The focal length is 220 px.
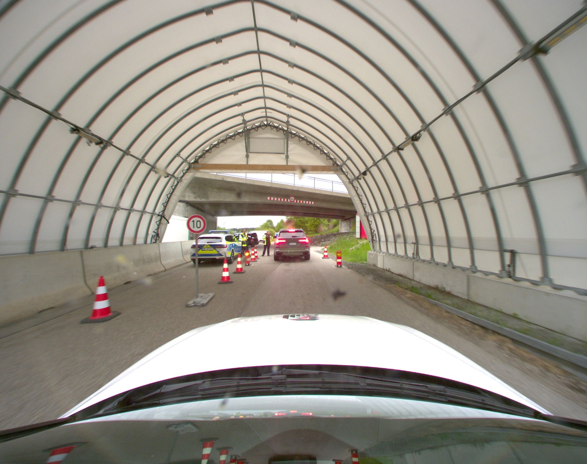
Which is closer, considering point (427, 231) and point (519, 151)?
point (519, 151)

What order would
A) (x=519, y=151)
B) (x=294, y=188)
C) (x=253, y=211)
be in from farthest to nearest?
1. (x=253, y=211)
2. (x=294, y=188)
3. (x=519, y=151)

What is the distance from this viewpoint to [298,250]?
11290 mm

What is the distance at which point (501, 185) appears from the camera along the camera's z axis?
414 centimetres

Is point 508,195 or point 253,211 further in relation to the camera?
point 253,211

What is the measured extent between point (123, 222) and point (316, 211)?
26.1 meters

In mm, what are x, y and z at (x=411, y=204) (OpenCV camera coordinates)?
(3643, -819, 7042)

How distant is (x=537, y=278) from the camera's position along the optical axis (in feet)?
13.0

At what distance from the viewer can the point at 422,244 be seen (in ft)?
23.8

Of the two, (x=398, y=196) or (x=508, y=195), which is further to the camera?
(x=398, y=196)

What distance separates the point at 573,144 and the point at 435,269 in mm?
3787

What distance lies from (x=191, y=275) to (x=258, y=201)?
14860 mm

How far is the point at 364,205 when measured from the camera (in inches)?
424

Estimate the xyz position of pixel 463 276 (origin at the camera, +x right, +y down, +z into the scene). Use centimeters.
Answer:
(391, 106, 518)

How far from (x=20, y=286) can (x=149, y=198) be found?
521 centimetres

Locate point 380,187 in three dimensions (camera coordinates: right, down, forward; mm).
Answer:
(3294, -1673, 8726)

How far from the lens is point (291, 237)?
11362 mm

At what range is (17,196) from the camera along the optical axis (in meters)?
4.56

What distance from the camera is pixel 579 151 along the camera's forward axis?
3096 mm

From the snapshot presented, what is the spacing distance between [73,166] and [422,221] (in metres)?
9.76

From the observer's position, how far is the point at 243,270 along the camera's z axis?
8611 millimetres

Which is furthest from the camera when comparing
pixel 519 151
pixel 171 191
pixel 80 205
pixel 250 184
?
pixel 250 184

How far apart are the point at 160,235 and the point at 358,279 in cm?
913
